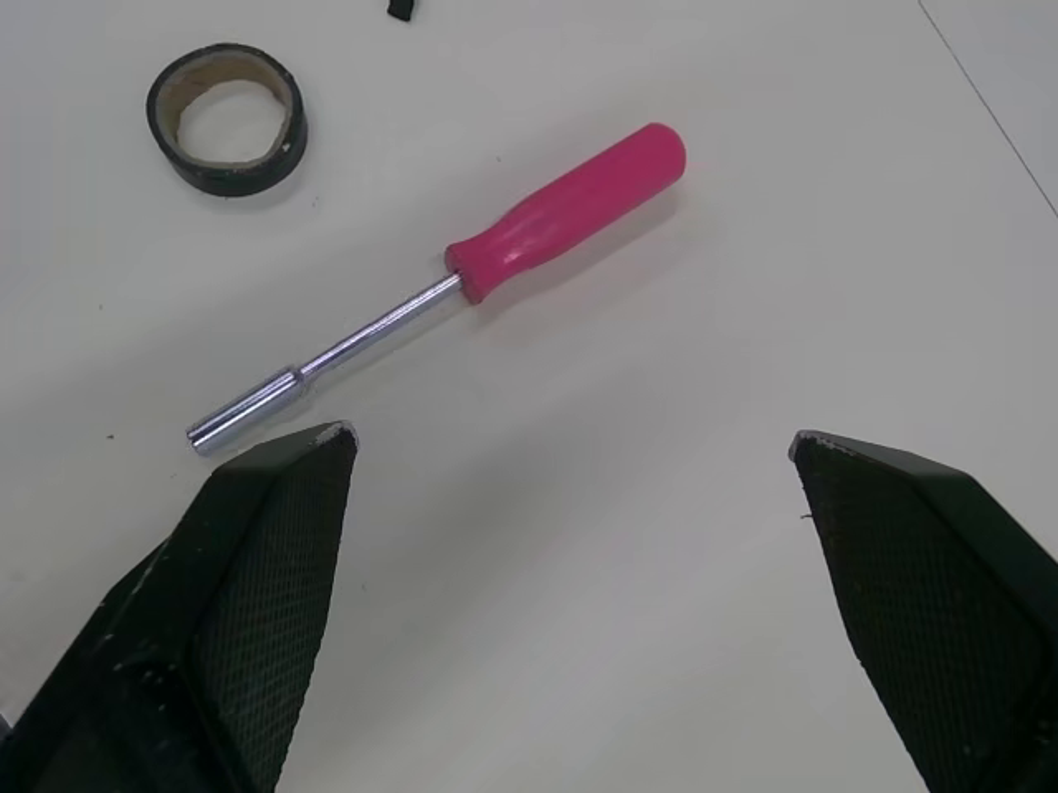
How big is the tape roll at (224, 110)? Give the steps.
Physical size ≈ 4.3 cm
Edges: (195, 52), (264, 189)
Size in pixels = sqrt((264 - 195)^2 + (189 - 52)^2) = 153 px
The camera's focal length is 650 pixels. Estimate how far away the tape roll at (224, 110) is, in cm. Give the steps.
Distance = focal length * physical size / size in pixels = 650 * 4.3 / 153 = 18.3 cm
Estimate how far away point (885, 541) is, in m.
0.078
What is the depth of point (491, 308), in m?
0.206
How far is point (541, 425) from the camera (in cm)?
20.5
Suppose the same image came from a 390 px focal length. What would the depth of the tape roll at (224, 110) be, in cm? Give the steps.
Distance = focal length * physical size / size in pixels = 390 * 4.3 / 153 = 11.0 cm
